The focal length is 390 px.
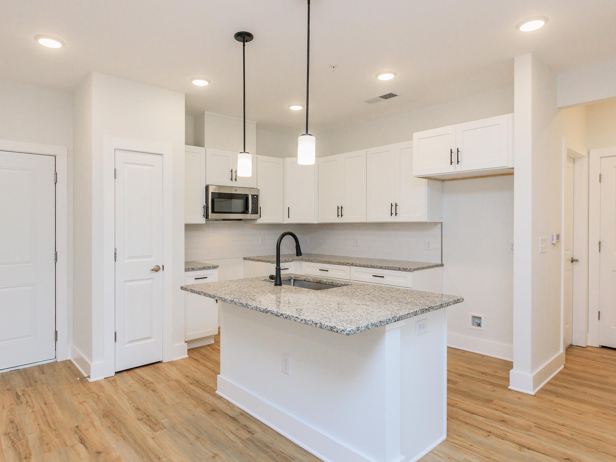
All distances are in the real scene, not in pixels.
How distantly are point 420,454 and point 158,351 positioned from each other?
8.28 ft

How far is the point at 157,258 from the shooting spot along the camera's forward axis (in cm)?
362

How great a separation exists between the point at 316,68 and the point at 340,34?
615mm

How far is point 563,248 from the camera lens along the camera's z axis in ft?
11.4

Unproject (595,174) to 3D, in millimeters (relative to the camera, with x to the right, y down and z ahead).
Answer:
(3019, -596, 4074)

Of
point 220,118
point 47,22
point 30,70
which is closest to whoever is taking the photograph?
point 47,22

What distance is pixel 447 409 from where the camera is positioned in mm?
2711

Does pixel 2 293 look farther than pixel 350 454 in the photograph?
Yes

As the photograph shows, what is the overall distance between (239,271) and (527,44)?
3.83 metres

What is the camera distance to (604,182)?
13.2ft

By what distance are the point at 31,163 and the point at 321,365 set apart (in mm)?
3257

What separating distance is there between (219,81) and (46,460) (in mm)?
3031

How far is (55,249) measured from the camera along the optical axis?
12.2 ft

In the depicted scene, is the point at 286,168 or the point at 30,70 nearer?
the point at 30,70

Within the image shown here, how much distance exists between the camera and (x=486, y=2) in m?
2.26

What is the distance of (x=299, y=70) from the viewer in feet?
10.8

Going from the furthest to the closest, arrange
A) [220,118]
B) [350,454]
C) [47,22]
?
[220,118], [47,22], [350,454]

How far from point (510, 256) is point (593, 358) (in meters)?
1.28

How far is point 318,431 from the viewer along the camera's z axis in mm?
2227

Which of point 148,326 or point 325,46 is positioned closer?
point 325,46

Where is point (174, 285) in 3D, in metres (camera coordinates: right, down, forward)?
(-1.29, 0.52, 3.76)

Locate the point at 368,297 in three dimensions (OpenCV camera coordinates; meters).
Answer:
(0.36, 0.40, 2.30)

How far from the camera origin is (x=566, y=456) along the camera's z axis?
2.16 meters
